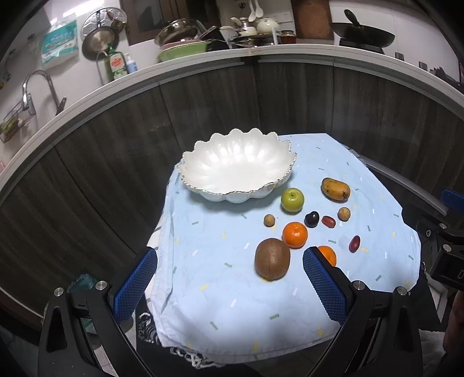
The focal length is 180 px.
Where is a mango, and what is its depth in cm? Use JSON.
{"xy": [335, 189], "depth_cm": 33.0}
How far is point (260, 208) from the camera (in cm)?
37.3
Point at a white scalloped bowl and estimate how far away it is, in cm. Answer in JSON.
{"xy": [236, 168], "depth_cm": 48.2}
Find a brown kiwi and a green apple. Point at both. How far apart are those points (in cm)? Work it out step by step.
Brown kiwi: pixel (272, 263), depth ≈ 23.6 cm
Green apple: pixel (292, 199), depth ≈ 32.6 cm
Difference in the image plane ≈ 10.7 cm
Depth difference = 32.6 − 23.6 = 9.0 cm
Total distance = √(difference in the image plane² + depth difference²) = √(10.7² + 9.0²) = 14.0 cm
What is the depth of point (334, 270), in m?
0.074
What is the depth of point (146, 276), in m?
0.086
